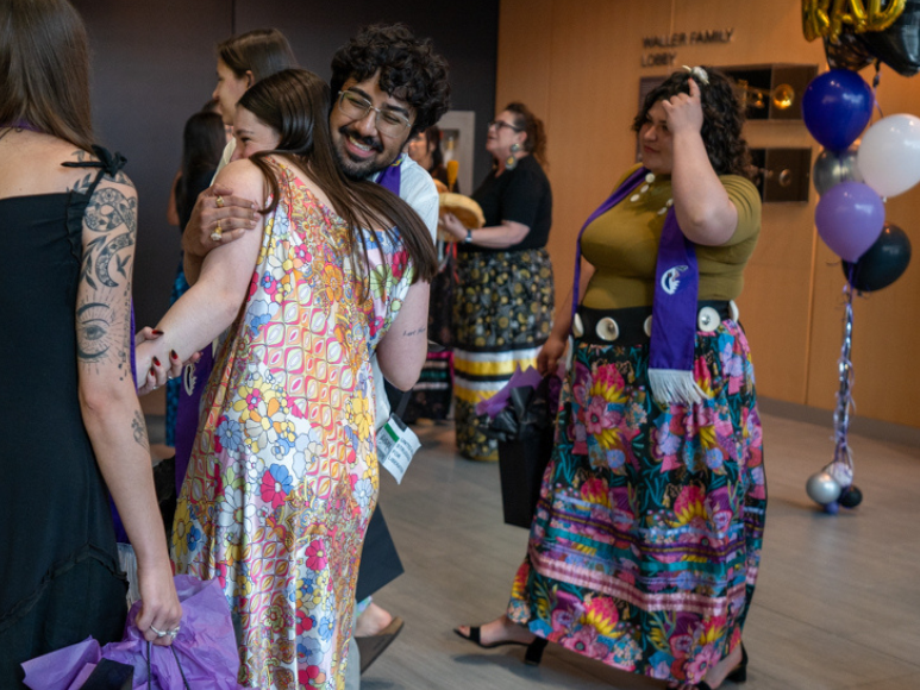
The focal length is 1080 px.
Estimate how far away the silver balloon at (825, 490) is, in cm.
478.1
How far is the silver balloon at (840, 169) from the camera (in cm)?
479.7
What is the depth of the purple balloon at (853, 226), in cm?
462.9
